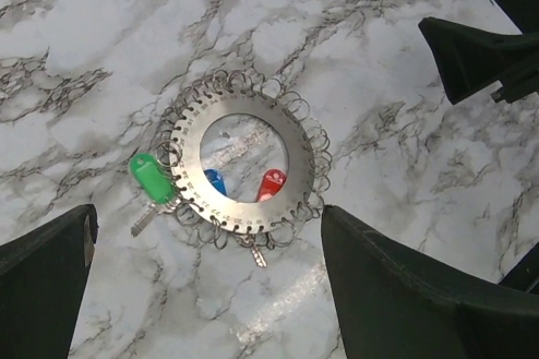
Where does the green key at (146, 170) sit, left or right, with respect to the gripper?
left
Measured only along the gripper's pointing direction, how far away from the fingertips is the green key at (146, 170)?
149 millimeters
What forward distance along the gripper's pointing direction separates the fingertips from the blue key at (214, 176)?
153 millimeters
